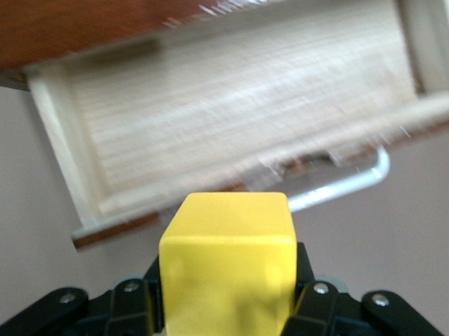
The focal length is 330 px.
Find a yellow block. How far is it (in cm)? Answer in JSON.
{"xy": [227, 245], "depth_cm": 11.6}
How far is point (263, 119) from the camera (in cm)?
28.9
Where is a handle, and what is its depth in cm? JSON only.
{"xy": [369, 177], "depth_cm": 27.9}
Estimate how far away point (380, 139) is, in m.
0.245
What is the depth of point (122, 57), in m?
0.267
